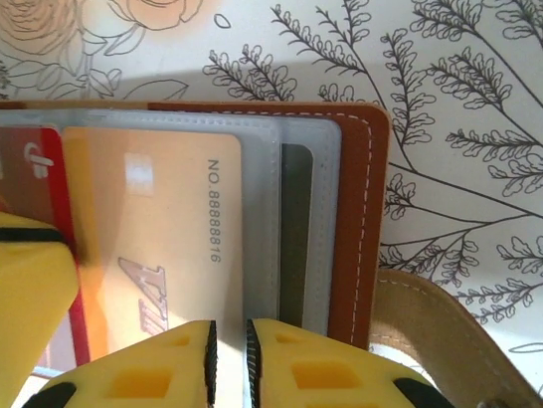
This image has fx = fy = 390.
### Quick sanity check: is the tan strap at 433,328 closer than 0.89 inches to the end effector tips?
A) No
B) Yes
A)

